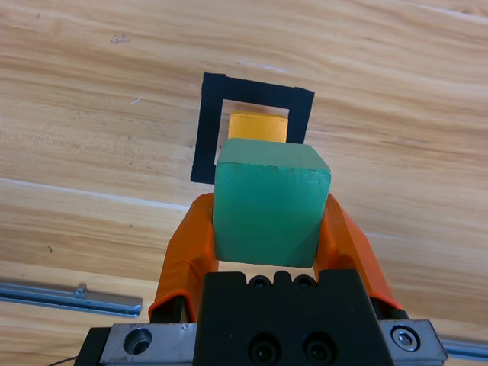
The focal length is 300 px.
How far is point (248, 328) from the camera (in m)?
0.066
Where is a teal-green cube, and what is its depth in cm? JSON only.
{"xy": [271, 184], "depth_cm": 10.8}
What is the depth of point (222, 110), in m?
0.280
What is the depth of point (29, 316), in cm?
33.4
